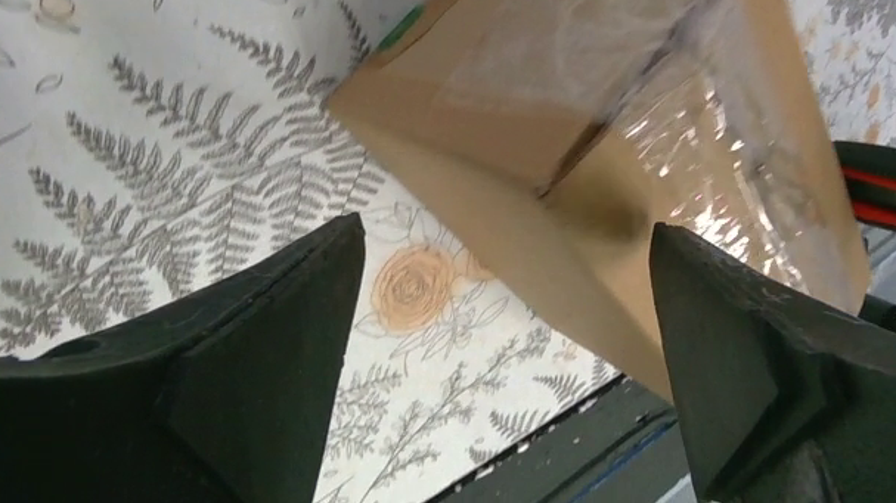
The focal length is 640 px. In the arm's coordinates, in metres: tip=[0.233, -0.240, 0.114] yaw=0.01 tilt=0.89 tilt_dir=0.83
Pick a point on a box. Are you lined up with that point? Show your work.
Box: at (583, 106)
Spot straight below the gripper: (320, 151)
Error right in the image: about 0.015 m
Error up in the image: about 0.031 m
Image right, in the arm's axes = (cos(yaw), sin(yaw)) = (cos(0.01), sin(0.01)) = (1.000, 0.010)
Image up, in the arm's axes = (-sin(yaw), cos(yaw)) = (-0.010, 1.000)
Move = error right * image right + error up * image up = 0.015 * (1.000, 0.010) + 0.031 * (-0.010, 1.000) = (0.015, 0.031) m
Target = tip + move = (0.233, -0.240) + (0.015, 0.031) = (0.248, -0.209) m
Length of the move = sqrt(0.015^2 + 0.031^2) = 0.034 m
Lined up (within 0.02 m)? 0.034 >= 0.02, so no
